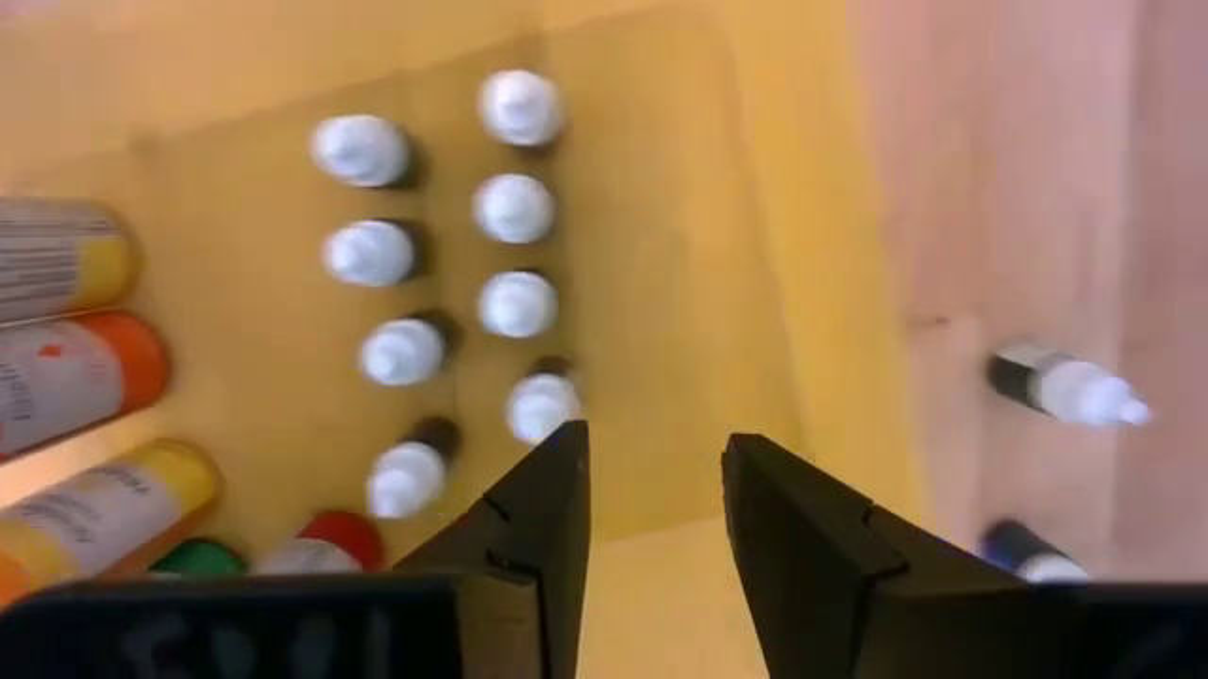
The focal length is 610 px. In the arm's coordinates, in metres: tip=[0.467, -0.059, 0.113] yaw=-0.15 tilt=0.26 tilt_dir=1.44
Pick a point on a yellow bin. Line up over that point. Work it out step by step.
Yellow bin: pixel (644, 225)
Where the gripper would land: (642, 379)
Offset right in the image ~ 0.001 m
Offset up in the image ~ 0.050 m
Image right, in the arm's axes = (cos(yaw), sin(yaw)) = (cos(-0.15), sin(-0.15)) = (0.989, -0.149)
Image up, in the arm's axes = (-sin(yaw), cos(yaw)) = (0.149, 0.989)
Move = offset right * image right + offset up * image up = 0.001 * (0.989, -0.149) + 0.050 * (0.149, 0.989) = (0.008, 0.049) m
Goal = tip + move = (0.467, -0.059) + (0.008, 0.049) = (0.475, -0.010) m
Distance to move = sqrt(0.008**2 + 0.049**2) = 0.050 m
Lined up to begin with (within 0.02 m)? 0.050 >= 0.02, so no
